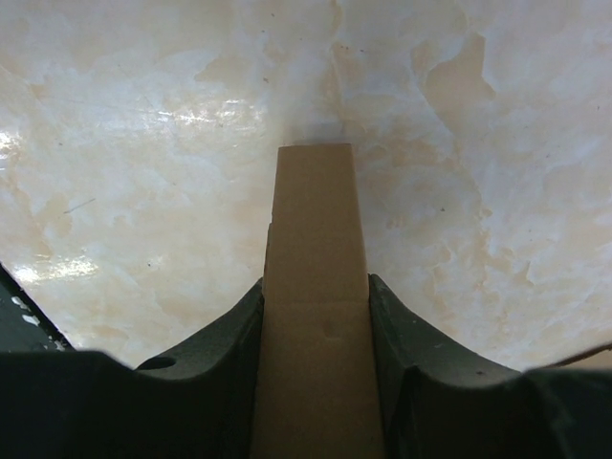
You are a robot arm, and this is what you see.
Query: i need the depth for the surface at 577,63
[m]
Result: 0.17 m.
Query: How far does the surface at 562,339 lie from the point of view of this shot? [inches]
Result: 12 in.
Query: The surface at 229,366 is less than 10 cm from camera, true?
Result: Yep.
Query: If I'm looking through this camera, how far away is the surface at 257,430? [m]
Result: 0.10 m.
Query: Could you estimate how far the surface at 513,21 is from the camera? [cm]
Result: 16 cm.
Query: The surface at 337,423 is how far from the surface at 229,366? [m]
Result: 0.04 m.
